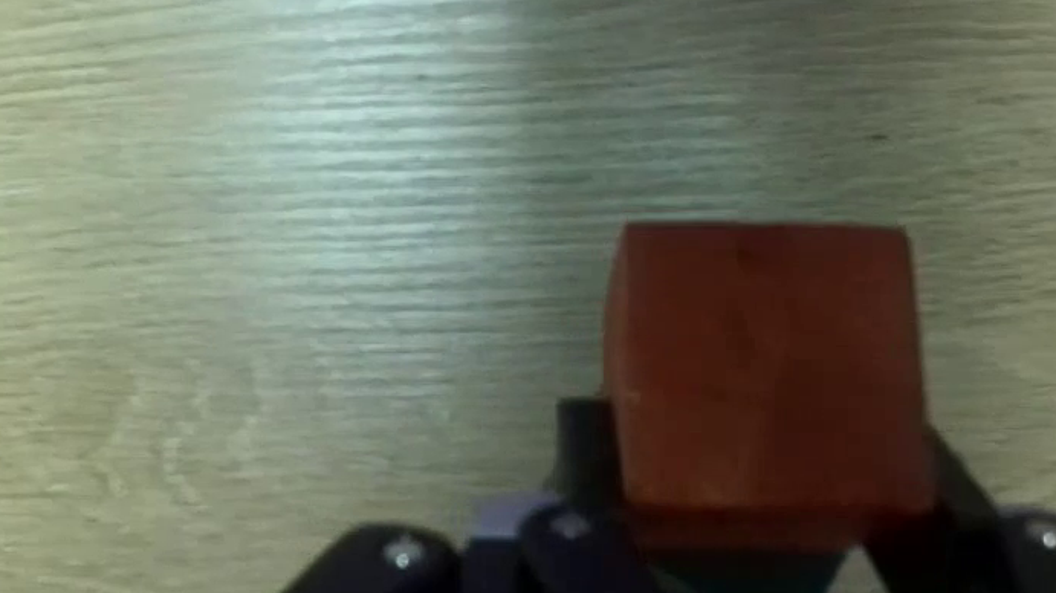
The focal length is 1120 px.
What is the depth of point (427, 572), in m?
0.115
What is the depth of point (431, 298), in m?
0.250
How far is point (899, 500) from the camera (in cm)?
14.0
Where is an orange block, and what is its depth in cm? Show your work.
Pixel: (760, 350)
Edge pixels: (769, 225), (769, 550)
Size in the image = 550 − 225 = 325 px
Physical size ≈ 4.4 cm
Depth = focal length × physical size ÷ size in the image = 1120 × 4.4 ÷ 325 = 15.2 cm
